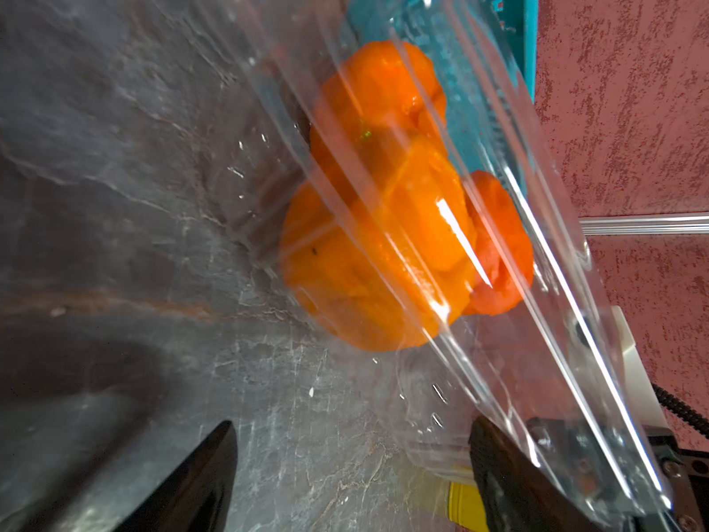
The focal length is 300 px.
| point (514,481) range from camera (inches) | 2.8 |
| further back: point (609,184) or point (64,287) | point (609,184) |
| range point (528,53) to point (507,501) (inches) | 8.2 |
| line length point (64,287) to point (223,16) (inches) | 4.2 |
| point (507,501) or point (528,53) farther away | point (528,53) |
| point (136,109) vs point (223,16) nearer | point (136,109) |
| est. distance point (136,109) to point (609,184) (inches) | 34.6 |
